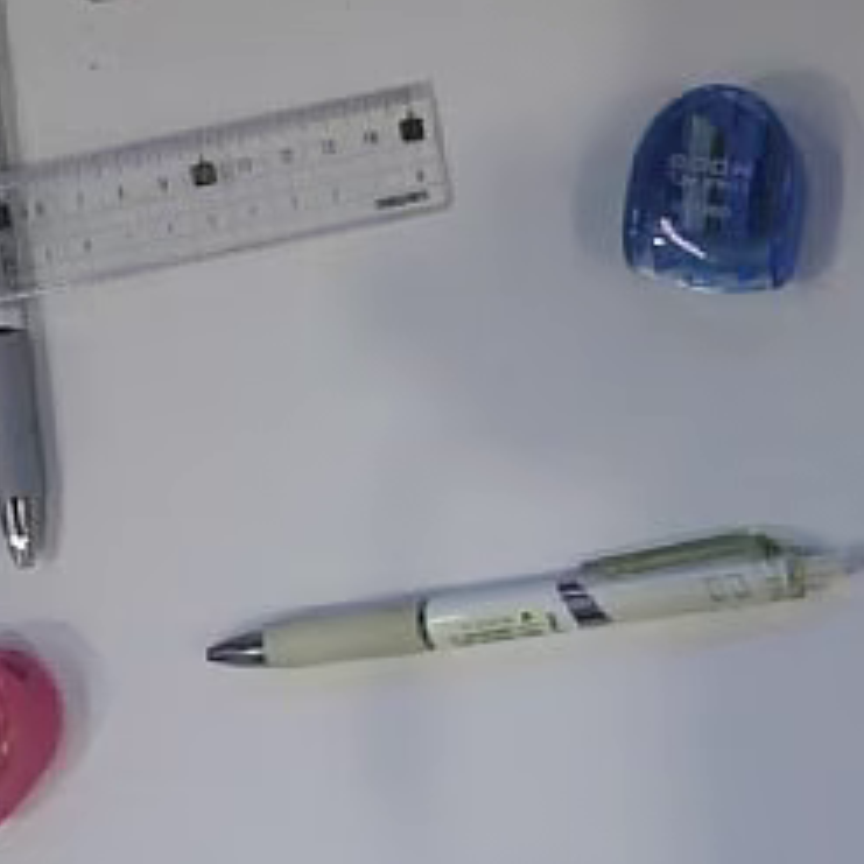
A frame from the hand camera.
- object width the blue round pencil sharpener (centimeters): 4
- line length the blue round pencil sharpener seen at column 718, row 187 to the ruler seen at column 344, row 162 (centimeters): 9
